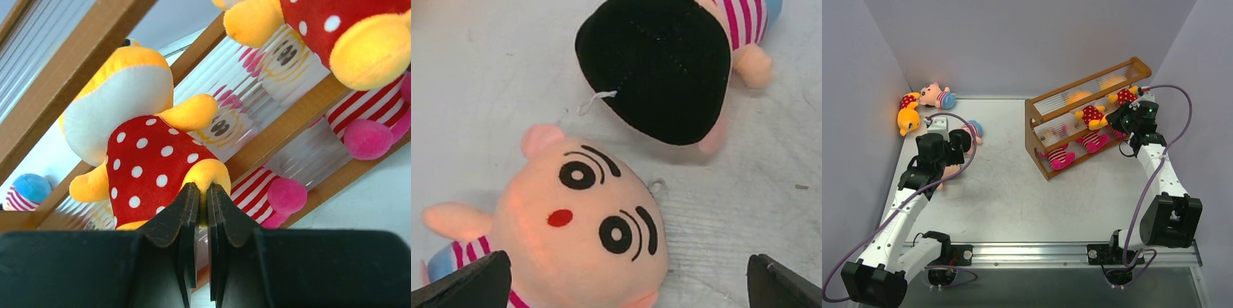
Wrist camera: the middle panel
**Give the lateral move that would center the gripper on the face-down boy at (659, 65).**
right: 1.1 cm

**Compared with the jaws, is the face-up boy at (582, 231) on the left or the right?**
left

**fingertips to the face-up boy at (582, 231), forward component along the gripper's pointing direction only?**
7.0 cm

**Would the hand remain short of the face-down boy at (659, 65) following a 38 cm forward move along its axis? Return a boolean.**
false

